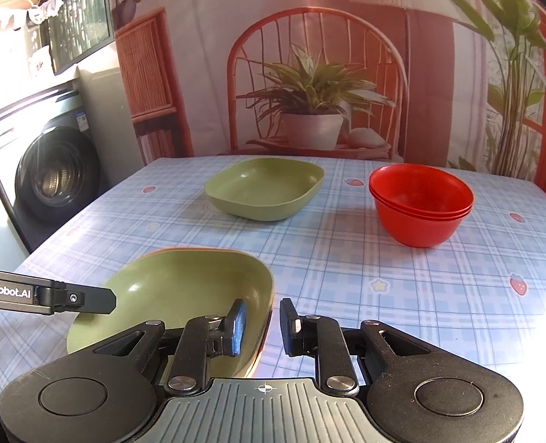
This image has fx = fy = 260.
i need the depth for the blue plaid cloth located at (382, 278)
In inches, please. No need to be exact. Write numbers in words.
Nine inches
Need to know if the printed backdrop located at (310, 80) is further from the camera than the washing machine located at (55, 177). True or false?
False
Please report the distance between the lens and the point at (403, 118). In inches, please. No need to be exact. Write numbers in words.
Twenty-one inches
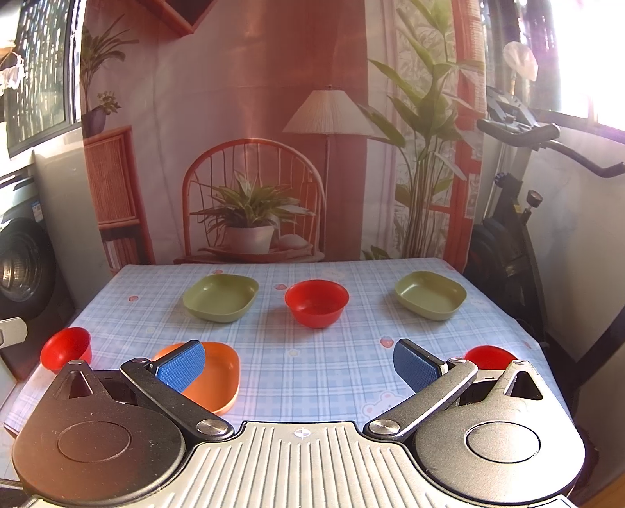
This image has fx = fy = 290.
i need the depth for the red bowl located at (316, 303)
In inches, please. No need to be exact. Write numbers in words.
Twenty-three inches
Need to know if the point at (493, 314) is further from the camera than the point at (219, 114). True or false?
False
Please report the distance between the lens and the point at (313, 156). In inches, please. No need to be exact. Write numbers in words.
Twenty-nine inches
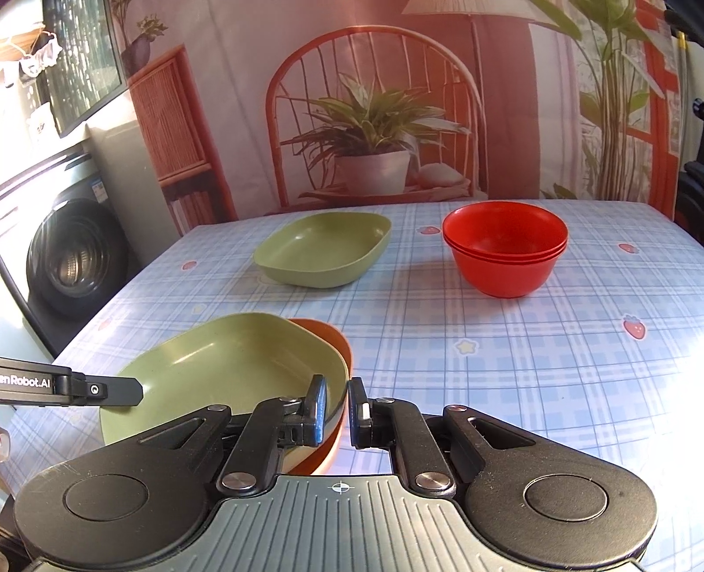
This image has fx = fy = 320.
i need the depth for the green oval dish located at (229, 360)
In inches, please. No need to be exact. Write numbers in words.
Eight inches
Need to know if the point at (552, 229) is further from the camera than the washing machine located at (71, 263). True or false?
False
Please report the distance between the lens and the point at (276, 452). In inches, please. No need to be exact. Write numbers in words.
Three inches
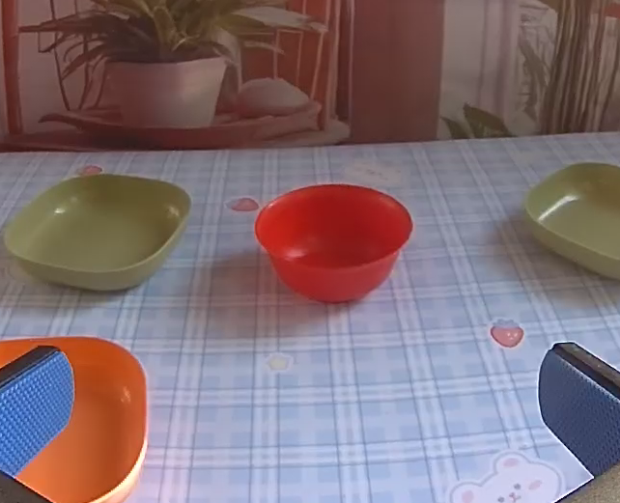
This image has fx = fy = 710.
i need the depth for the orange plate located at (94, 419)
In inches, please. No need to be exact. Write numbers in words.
Seventeen inches
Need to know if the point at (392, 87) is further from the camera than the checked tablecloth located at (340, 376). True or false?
True
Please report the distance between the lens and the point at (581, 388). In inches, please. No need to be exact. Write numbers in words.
Four inches
